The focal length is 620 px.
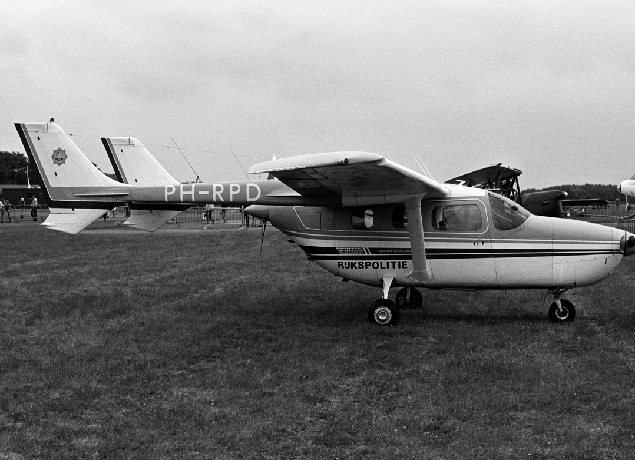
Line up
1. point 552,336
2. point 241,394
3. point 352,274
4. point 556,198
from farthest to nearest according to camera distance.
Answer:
point 556,198 > point 352,274 > point 552,336 > point 241,394

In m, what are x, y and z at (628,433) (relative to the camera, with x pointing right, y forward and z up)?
(2.77, 5.47, -1.81)

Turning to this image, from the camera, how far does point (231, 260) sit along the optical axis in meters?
19.9

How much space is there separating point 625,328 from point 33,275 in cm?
1356

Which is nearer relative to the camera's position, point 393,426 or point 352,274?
point 393,426

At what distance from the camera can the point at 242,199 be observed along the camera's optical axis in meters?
11.0

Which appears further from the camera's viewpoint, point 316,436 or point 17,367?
point 17,367

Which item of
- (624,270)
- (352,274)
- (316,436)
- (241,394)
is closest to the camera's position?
(316,436)

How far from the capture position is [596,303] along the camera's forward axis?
39.7ft

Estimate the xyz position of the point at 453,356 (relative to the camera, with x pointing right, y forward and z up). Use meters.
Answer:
(1.81, 8.23, -1.69)

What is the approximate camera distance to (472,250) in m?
10.4

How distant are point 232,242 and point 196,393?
19565mm

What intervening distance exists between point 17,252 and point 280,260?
9064mm

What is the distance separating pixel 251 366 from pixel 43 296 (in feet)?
22.9

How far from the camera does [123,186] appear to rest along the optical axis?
12.2m

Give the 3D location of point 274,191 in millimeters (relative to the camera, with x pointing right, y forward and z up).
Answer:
(-763, 10983, 674)

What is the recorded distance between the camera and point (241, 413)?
20.2ft

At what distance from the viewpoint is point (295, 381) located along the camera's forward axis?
23.7ft

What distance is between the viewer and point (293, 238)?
11.6m

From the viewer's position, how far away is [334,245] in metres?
11.0

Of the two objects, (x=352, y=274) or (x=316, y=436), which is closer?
(x=316, y=436)

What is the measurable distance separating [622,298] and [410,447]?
29.2ft

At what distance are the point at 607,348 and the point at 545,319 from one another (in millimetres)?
2153
